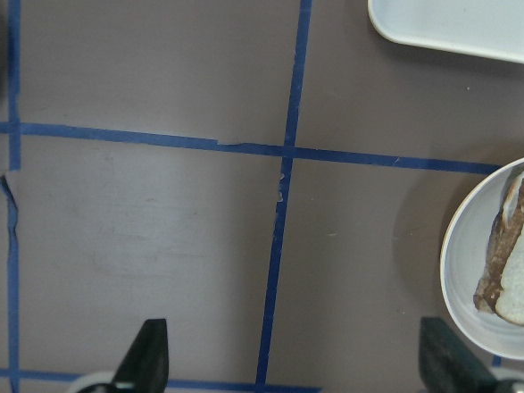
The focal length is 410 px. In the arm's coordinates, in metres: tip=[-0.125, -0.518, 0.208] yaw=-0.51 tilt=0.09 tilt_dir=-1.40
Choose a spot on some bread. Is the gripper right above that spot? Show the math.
Bread: pixel (508, 292)
Spot straight below the gripper: (258, 200)
Error right in the image ~ 0.228 m
Error up in the image ~ -0.083 m
Image right, in the arm's axes = (cos(yaw), sin(yaw)) = (cos(-0.51), sin(-0.51)) = (0.873, -0.488)
Image up, in the arm's axes = (-sin(yaw), cos(yaw)) = (0.488, 0.873)
Move = error right * image right + error up * image up = 0.228 * (0.873, -0.488) + (-0.083) * (0.488, 0.873) = (0.159, -0.184) m
Goal = tip + move = (-0.125, -0.518) + (0.159, -0.184) = (0.034, -0.702) m
Distance to move = sqrt(0.159**2 + (-0.184)**2) = 0.243 m
Lined up (within 0.02 m)? 0.243 >= 0.02, so no
